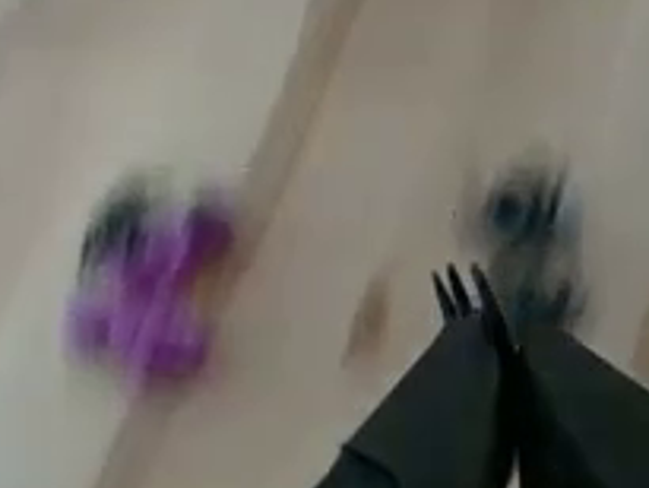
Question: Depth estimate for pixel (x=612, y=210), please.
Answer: About 24.9 cm

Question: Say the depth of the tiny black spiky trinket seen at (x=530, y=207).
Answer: About 25.2 cm

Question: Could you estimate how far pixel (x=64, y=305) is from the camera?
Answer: About 26.4 cm

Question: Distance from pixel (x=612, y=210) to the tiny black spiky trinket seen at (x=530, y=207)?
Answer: About 2.0 cm

